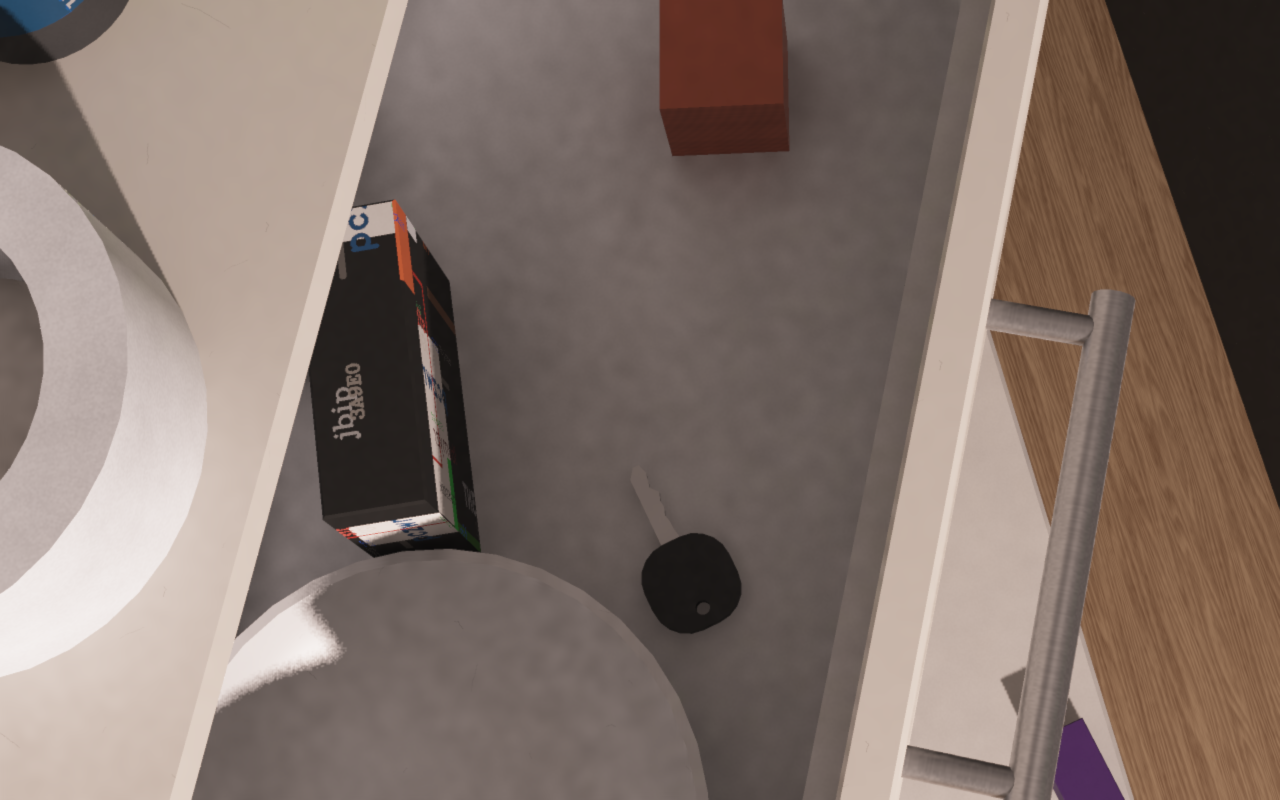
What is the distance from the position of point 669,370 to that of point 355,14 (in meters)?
0.157

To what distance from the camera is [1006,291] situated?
184.7 centimetres

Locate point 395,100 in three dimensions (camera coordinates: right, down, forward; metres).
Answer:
(-0.075, -0.092, 0.605)

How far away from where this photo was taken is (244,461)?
0.435 metres

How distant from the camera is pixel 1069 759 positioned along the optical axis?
79.7 cm

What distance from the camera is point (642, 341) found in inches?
22.65

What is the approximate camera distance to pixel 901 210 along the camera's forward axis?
576mm

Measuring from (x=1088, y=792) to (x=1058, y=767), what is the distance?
0.59 inches

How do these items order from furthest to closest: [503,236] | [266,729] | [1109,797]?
[1109,797] > [503,236] > [266,729]

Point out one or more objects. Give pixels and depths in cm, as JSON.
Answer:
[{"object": "key", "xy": [685, 570], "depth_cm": 55.2}, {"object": "cube", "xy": [723, 76], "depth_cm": 55.6}]

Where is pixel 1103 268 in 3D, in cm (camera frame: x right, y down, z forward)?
(43.2, -12.3, 184.2)

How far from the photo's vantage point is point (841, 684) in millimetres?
444

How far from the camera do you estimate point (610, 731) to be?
53.6 centimetres

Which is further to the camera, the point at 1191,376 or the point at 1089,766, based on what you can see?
the point at 1191,376

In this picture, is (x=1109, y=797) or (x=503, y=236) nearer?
(x=503, y=236)

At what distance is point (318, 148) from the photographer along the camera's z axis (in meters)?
0.453

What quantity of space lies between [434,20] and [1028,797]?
0.984 ft

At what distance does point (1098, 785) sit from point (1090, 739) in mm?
18
